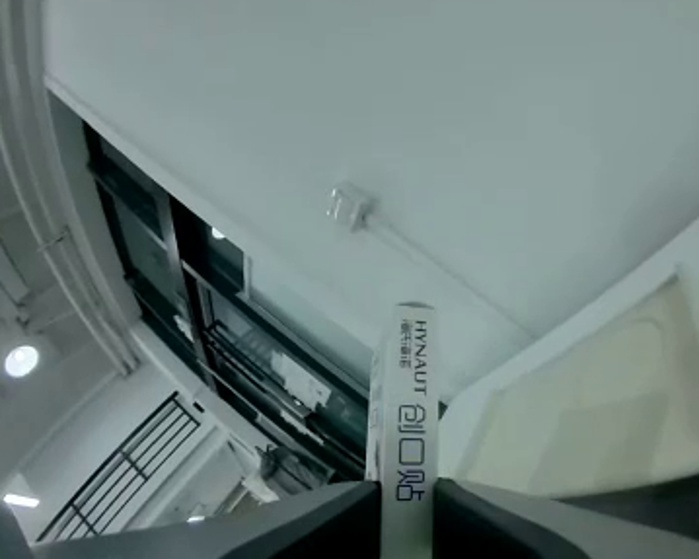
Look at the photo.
Operator: In three-dimensional space, how far apart are the spot at column 242, row 133 and the small package near column 407, row 433 (centimetres)? Just the number.
Robot: 90.0
Operator: Camera distance of the spot at column 242, row 133 (centimetres)? Just the number.
Robot: 79.8
Operator: Tell me how much more distant the spot at column 209, row 380 is than the spot at column 598, row 250. Measure in centimetres. Just the number.
Robot: 326.4
